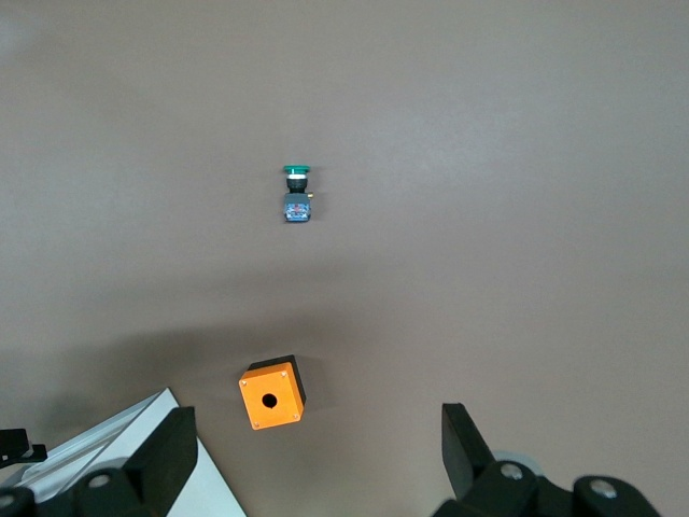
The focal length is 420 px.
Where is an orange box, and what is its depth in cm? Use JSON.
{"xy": [271, 388], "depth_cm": 58.8}
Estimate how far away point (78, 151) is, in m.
0.615
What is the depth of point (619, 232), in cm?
59.1
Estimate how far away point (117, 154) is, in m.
0.613
